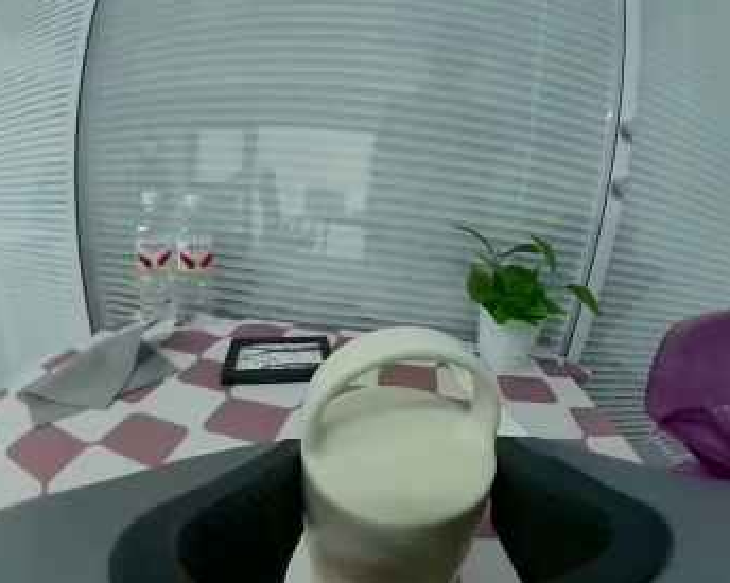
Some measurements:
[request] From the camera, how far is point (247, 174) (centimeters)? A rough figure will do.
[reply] Around 55 cm
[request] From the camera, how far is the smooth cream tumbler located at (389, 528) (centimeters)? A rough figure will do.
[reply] Around 7 cm
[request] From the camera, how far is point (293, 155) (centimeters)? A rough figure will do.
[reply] Around 54 cm
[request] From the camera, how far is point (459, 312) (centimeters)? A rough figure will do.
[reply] Around 59 cm
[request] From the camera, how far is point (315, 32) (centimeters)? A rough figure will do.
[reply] Around 47 cm
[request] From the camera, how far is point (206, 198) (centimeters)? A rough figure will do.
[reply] Around 57 cm
